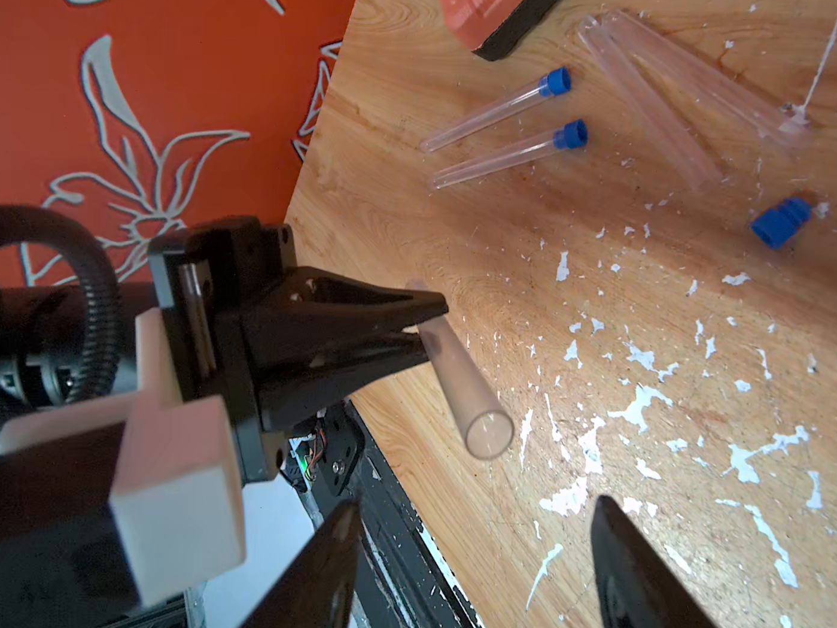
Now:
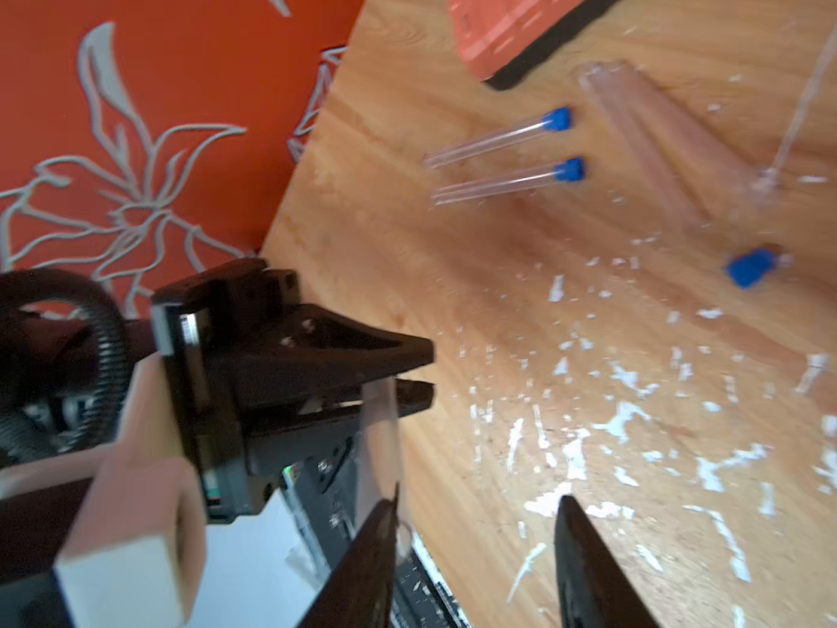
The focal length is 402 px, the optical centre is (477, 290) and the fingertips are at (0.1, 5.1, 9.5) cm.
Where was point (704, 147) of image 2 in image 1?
[719, 91]
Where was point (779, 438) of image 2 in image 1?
[826, 418]
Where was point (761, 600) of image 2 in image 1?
[813, 608]
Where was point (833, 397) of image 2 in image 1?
out of view
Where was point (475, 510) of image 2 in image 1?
[488, 510]
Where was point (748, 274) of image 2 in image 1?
[779, 230]
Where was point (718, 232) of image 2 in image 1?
[740, 186]
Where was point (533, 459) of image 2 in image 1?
[546, 453]
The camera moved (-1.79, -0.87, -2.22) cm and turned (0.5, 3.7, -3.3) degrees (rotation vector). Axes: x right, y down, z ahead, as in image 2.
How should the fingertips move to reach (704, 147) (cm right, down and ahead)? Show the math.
Match in image 1: (719, 91)
Lens distortion: small, but non-square pixels can throw off triangulation
Estimated depth ≈ 25.4 cm
Right of the camera ≈ 14.4 cm
Down from the camera ≈ -8.4 cm
Offset = (right, down, depth) - fingertips = (14.4, -8.4, 25.4) - (0.1, 5.1, 9.5) = (14.3, -13.5, 15.9) cm
If I closed now, would that point be between the fingertips? no
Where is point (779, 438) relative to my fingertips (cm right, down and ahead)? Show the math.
Match in image 1: (826, 418)
Lens distortion: small
Corrected for the turn = (826, 418) rotated by (-0.5, -3.7, 3.3) degrees = (776, 433)
Disparity in y = 433 - 438 = -5 px, too small to triangulate
Estimated depth ≈ 20.8 cm
Right of the camera ≈ 15.7 cm
Down from the camera ≈ 7.2 cm
Offset = (right, down, depth) - fingertips = (15.7, 7.2, 20.8) - (0.1, 5.1, 9.5) = (15.6, 2.1, 11.3) cm
If I closed now, would that point be between the fingertips? no
